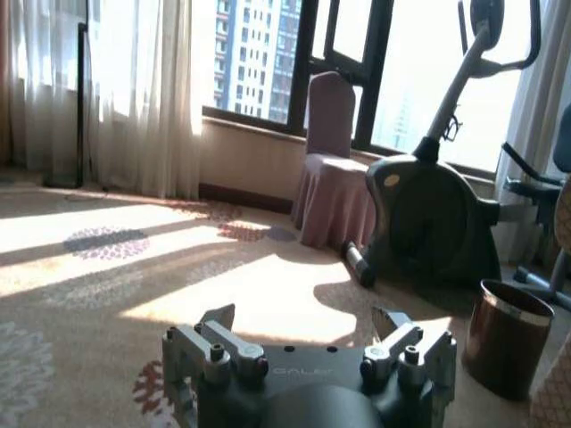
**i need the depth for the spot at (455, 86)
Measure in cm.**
About 162.1 centimetres.

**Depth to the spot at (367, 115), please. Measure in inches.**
About 104.6 inches.

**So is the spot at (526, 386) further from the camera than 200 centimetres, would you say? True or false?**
False.

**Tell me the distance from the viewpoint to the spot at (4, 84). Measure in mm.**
About 2056 millimetres.

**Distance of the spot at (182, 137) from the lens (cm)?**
About 226.0 centimetres.

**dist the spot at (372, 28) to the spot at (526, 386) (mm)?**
About 2256 millimetres.

